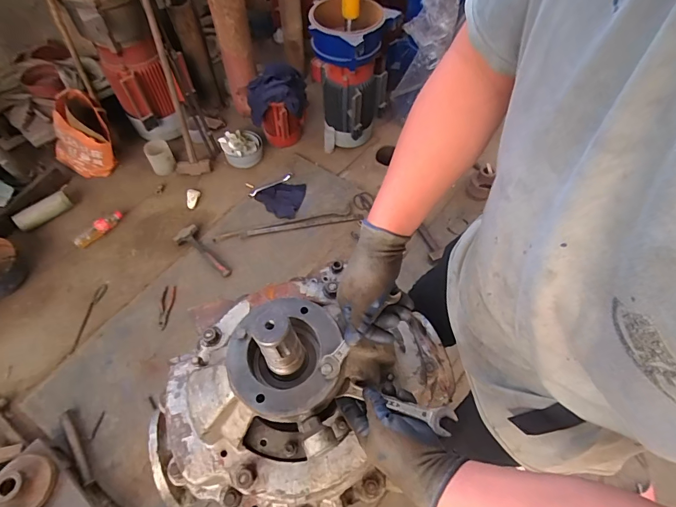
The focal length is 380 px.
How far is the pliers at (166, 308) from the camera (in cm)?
147.7
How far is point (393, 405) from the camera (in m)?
0.512
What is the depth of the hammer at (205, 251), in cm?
159.6
